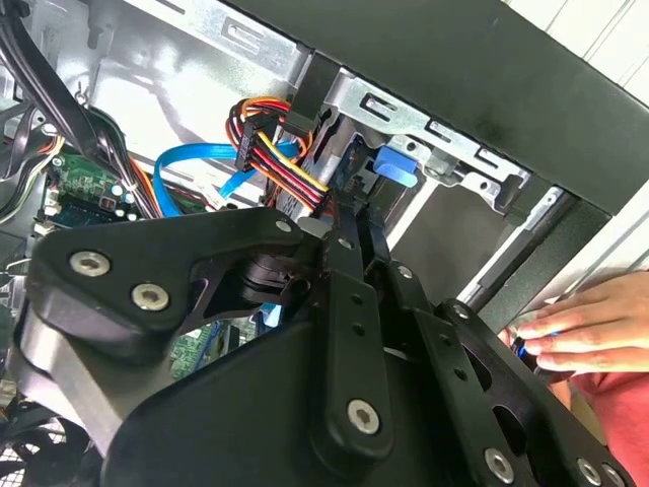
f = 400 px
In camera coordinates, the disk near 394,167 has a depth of 15.1 centimetres.
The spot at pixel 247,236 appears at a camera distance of 10.3 centimetres.
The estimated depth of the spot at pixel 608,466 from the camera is 8.5 centimetres.
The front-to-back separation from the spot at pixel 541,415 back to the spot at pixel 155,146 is 21.0 centimetres.
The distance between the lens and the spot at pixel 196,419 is 6.1 centimetres.
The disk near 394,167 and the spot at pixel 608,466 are 10.6 centimetres apart.
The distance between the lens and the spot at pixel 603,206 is 15.2 centimetres.
